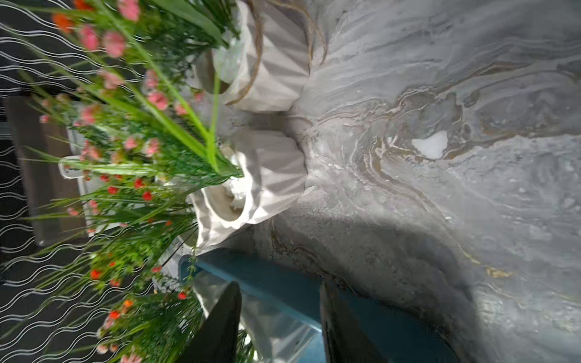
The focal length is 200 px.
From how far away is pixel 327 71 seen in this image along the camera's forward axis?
0.193 metres

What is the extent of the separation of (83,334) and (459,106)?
0.932 metres

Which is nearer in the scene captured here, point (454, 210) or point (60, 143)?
point (454, 210)

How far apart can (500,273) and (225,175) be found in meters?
0.208

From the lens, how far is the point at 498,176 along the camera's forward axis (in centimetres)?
13.1

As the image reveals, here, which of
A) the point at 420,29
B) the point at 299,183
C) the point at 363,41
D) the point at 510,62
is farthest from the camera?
the point at 299,183

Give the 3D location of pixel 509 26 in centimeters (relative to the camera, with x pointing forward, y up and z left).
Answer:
(12.0, 8.3, -13.4)

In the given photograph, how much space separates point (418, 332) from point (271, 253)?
0.171 metres

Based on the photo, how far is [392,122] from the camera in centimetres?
16.5

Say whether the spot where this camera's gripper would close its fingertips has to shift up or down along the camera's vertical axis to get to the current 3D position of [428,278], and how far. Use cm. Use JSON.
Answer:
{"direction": "down", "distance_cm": 2.5}

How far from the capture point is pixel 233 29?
6.19 inches

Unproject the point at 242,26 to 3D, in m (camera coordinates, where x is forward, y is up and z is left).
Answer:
(0.154, 0.107, 0.030)

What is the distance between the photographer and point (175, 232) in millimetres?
237

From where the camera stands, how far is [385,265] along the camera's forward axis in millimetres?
183

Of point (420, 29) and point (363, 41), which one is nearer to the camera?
point (420, 29)

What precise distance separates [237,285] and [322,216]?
0.141 m

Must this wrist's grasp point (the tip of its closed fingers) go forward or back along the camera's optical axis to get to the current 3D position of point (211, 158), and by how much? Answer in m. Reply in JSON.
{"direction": "forward", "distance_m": 0.038}

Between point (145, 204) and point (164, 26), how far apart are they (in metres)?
0.187

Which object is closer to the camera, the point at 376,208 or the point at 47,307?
the point at 376,208

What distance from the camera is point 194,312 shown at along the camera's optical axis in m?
0.268

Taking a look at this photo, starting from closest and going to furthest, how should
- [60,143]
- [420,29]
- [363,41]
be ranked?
[420,29]
[363,41]
[60,143]

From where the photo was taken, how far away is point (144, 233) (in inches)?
8.24

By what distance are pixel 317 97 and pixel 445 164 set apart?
0.394 feet

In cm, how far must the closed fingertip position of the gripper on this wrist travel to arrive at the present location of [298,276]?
15.0

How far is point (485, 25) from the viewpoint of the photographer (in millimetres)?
126

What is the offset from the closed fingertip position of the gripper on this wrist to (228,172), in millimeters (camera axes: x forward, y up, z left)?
(71, 55, 44)

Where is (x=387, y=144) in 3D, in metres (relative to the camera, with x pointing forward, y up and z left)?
(0.169, 0.026, -0.088)
